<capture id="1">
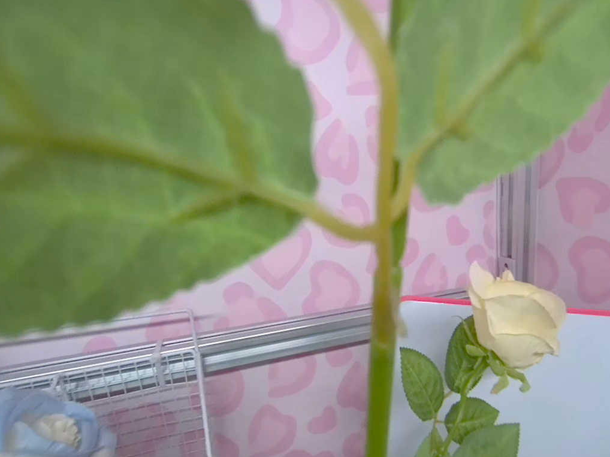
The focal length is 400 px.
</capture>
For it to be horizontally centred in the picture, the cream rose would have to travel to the left.
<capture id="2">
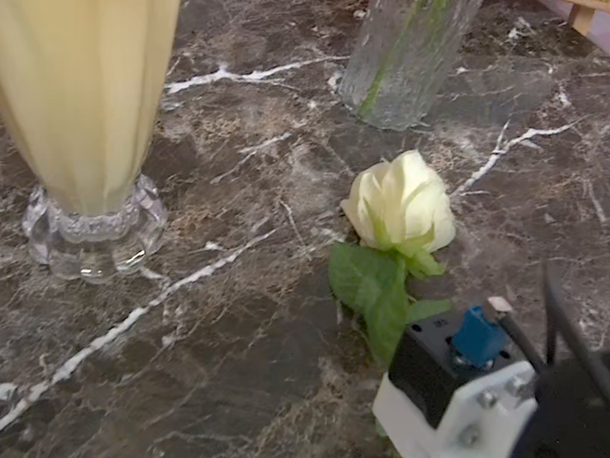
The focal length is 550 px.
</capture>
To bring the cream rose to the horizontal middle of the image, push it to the left.
